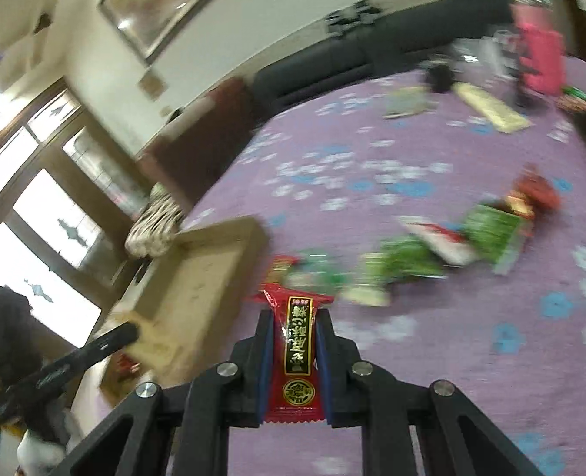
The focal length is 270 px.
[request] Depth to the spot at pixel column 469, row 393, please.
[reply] 4.8 in.
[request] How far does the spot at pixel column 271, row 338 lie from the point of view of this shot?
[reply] 3.7 in.
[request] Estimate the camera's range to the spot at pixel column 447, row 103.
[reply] 13.4 in.
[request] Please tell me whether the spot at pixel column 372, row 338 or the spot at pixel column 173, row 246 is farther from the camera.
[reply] The spot at pixel column 173, row 246.
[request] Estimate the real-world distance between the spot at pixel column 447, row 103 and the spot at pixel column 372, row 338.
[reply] 15.1 in.
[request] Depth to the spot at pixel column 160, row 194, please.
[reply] 99.4 in.
